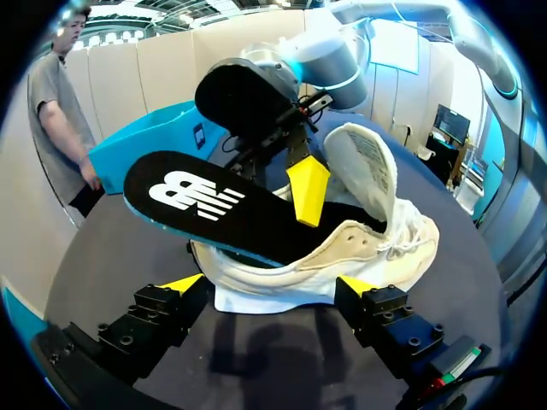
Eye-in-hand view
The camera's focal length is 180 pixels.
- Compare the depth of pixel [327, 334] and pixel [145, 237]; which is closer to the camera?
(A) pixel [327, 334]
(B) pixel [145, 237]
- A
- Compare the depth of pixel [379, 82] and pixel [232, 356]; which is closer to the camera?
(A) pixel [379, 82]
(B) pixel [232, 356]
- B
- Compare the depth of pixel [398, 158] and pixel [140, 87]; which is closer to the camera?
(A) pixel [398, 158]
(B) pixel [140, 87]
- A
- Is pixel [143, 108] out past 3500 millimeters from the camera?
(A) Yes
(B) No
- B
